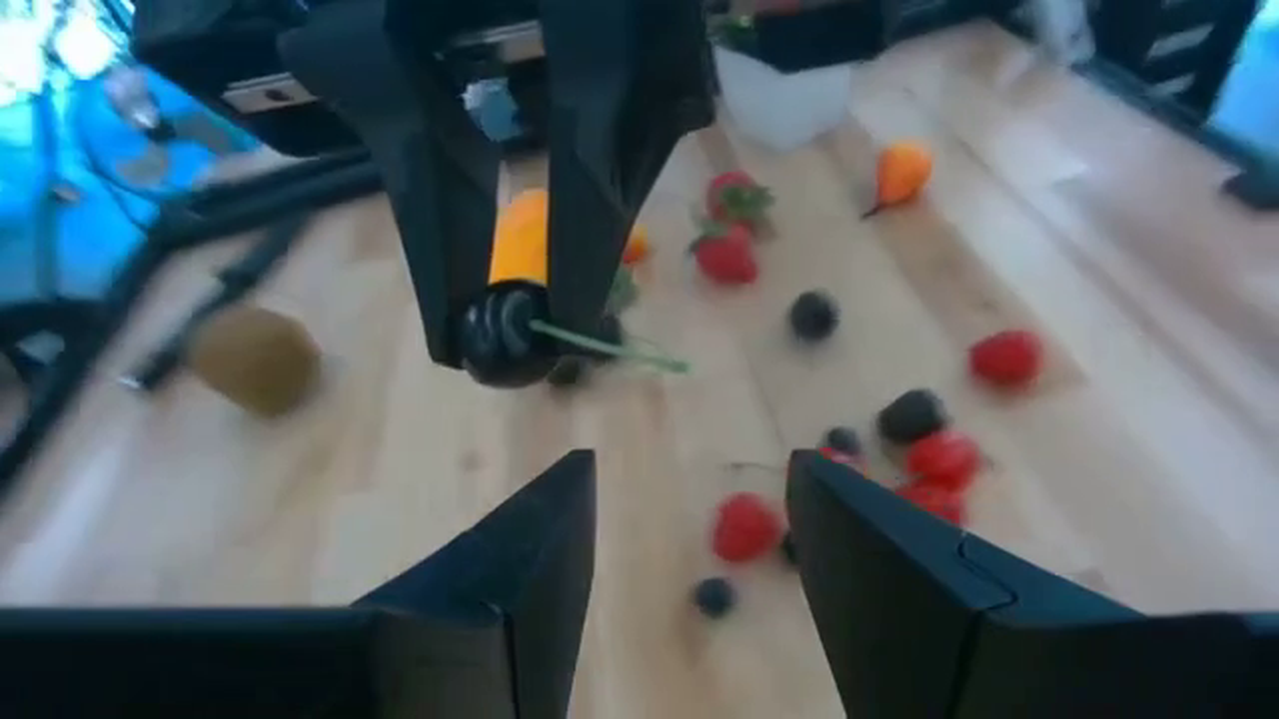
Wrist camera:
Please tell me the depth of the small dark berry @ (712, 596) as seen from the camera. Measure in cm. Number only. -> 23.4
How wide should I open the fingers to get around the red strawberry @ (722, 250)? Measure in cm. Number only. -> 3.0
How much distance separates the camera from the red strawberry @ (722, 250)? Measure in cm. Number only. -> 35.3
